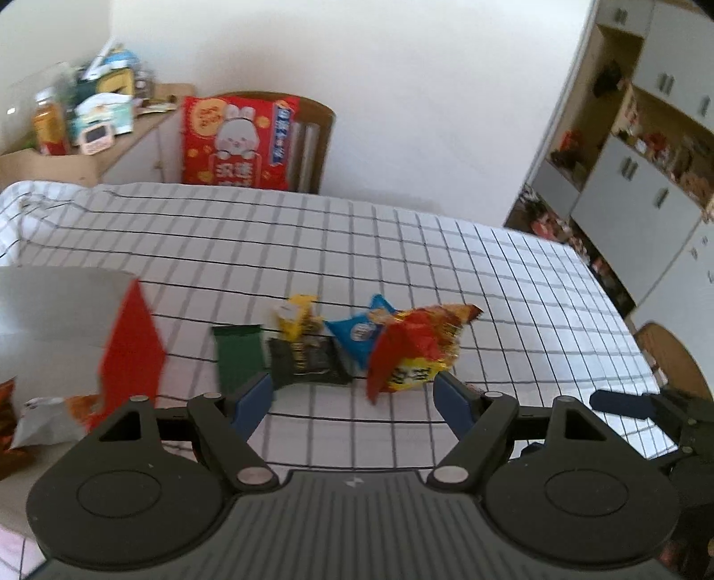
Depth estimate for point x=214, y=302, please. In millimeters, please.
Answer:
350 mm
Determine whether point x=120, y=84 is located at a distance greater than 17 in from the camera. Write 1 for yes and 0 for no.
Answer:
1
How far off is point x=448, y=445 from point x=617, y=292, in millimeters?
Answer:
2370 mm
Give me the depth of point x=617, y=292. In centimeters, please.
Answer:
183 cm
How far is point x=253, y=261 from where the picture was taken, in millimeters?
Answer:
405 mm
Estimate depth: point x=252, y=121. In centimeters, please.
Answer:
84 cm
